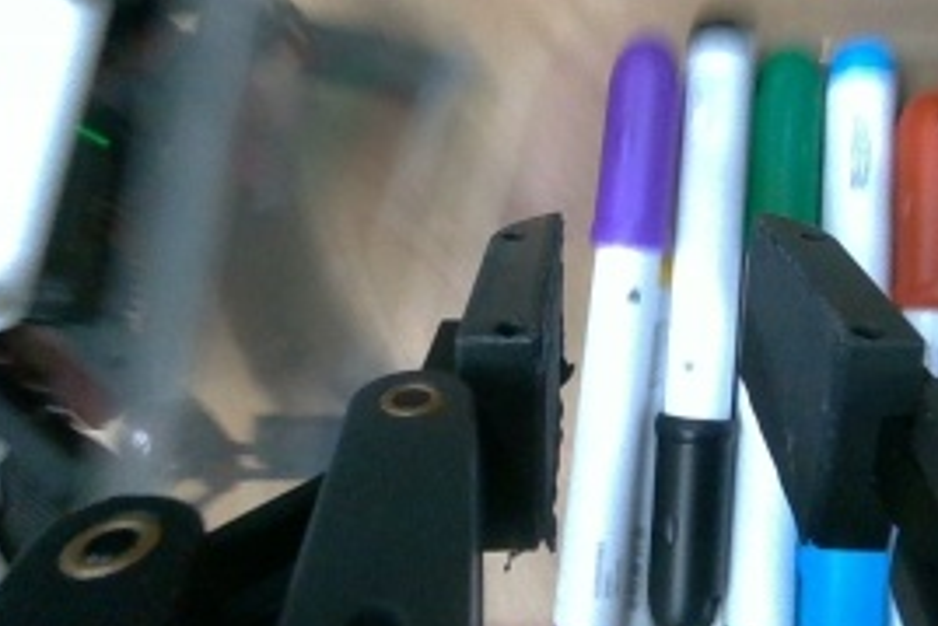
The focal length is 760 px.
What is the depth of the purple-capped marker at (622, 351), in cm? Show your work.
Actual size ≈ 1.4 cm
Edge pixels: (586, 348), (652, 355)
Size in the image = √((652 - 586)² + (355 - 348)²) = 66 px
Distance from the camera = focal length × actual size / size in the image = 760 × 1.4 / 66 = 16.1 cm
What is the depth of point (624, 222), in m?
0.160
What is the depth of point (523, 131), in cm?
21.4
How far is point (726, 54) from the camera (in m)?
0.170
